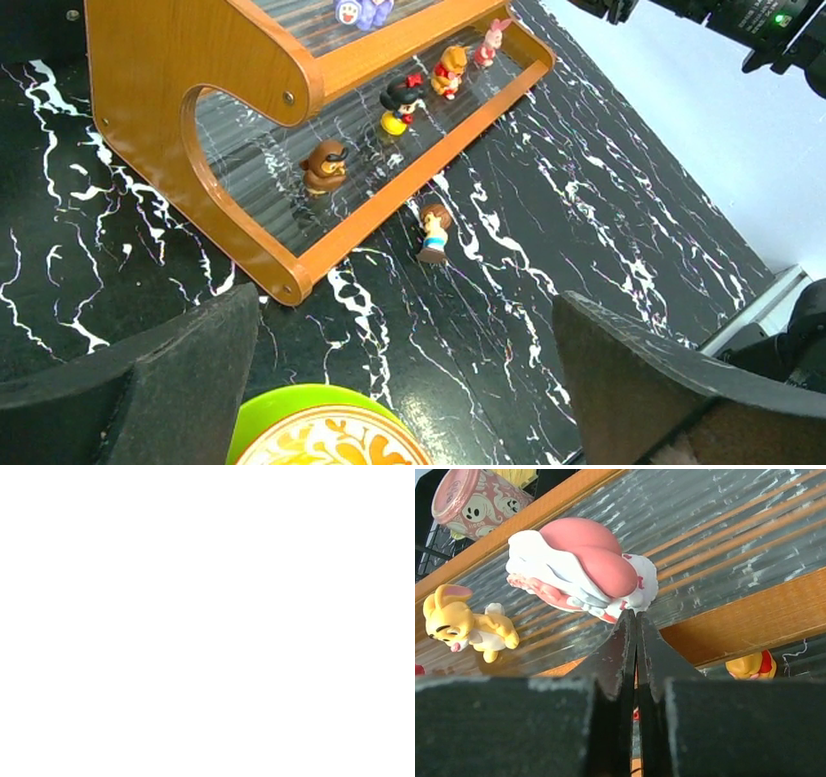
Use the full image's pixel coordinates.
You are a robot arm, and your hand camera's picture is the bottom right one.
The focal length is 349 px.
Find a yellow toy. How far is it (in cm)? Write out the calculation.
Position in the image: (468, 620)
Edge pixels: (423, 602), (515, 646)
Apparent size = sqrt((515 - 423)^2 + (646 - 602)^2) = 102 px
Physical size: about 5.5 cm
Depth = focal length * physical size / apparent size = 349 * 5.5 / 102 = 18.8 cm
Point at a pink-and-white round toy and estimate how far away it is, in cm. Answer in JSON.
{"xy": [581, 566], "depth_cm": 12.5}
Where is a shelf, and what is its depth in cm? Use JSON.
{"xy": [769, 591], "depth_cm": 12.6}
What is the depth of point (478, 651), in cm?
21.0
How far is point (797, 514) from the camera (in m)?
0.143
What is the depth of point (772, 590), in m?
0.126
